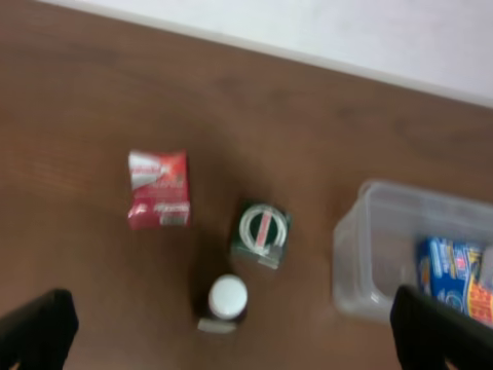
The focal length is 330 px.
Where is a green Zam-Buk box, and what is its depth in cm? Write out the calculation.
Pixel: (262, 224)
Edge pixels: (234, 223), (285, 241)
Span in pixels = sqrt((285 - 234)**2 + (241 - 223)**2) = 54 px
Real span ~ 6.3 cm
Distance = focal length * real span / span in pixels = 330 * 6.3 / 54 = 38.5 cm
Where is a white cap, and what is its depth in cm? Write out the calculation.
Pixel: (228, 293)
Edge pixels: (228, 274), (228, 319)
Span in pixels = 319 - 274 = 45 px
Real span ~ 3.4 cm
Distance = focal length * real span / span in pixels = 330 * 3.4 / 45 = 24.9 cm
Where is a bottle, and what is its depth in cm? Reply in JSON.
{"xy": [221, 311], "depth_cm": 26.2}
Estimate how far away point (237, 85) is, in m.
0.54
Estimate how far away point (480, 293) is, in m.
0.38
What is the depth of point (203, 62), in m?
0.55
